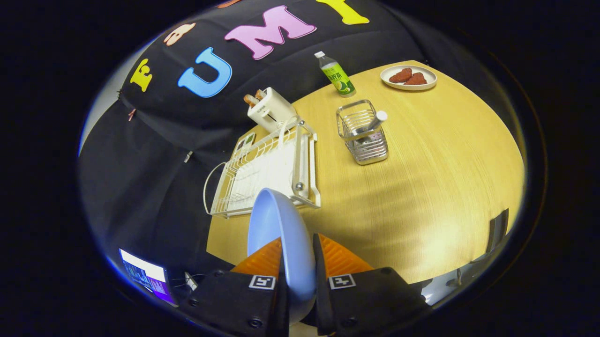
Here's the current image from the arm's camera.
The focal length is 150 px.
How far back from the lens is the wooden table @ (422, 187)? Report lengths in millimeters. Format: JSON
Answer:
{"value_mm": 197}
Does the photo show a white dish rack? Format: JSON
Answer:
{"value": true}
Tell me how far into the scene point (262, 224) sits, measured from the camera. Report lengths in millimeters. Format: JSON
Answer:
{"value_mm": 225}
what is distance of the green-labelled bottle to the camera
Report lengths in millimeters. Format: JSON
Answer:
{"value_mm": 361}
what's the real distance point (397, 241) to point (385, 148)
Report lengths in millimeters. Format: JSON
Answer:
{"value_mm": 179}
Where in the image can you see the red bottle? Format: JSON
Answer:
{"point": null}
